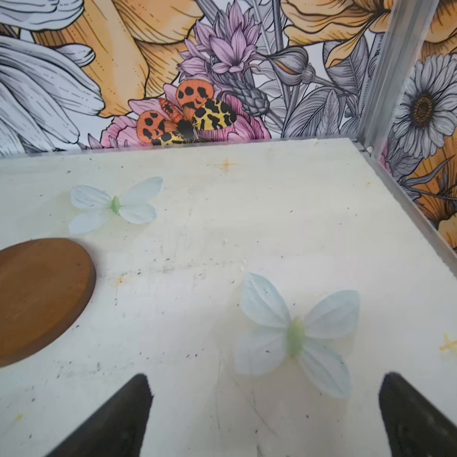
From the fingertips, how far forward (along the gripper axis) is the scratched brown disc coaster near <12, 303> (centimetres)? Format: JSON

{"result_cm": 9.8}

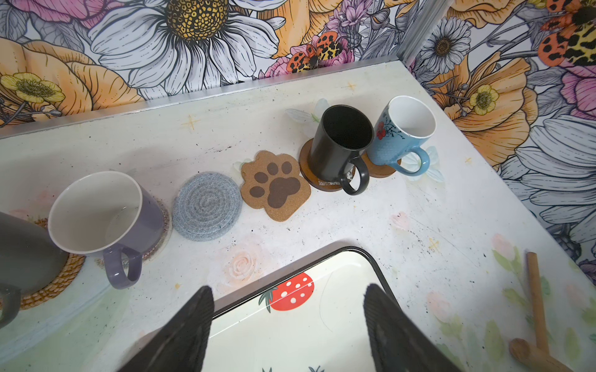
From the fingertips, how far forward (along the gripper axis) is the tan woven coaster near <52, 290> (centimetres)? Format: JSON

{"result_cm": 11.8}

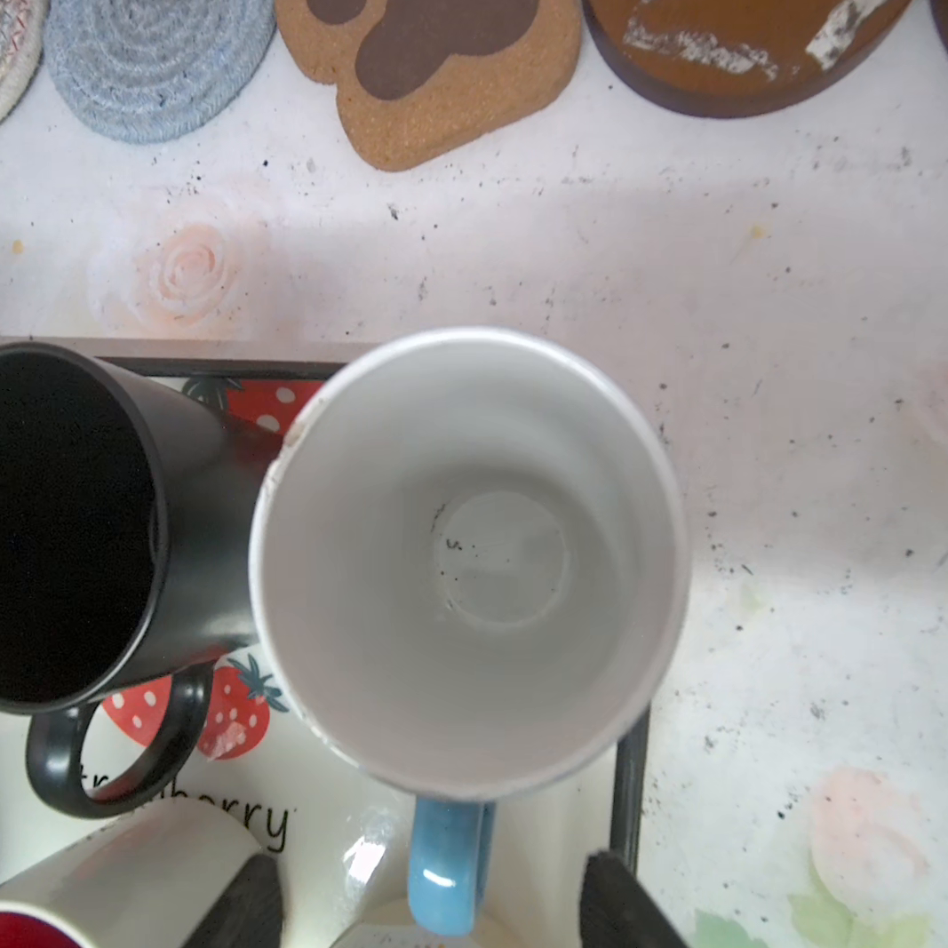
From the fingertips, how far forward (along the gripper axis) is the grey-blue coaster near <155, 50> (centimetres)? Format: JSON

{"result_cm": 24.1}

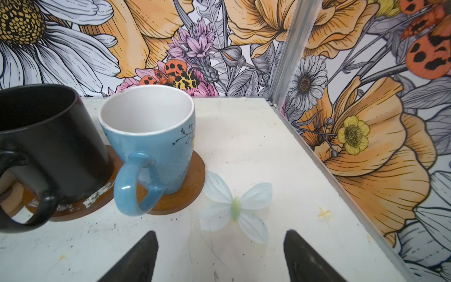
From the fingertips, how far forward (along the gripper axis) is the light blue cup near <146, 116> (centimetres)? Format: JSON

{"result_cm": 11.9}

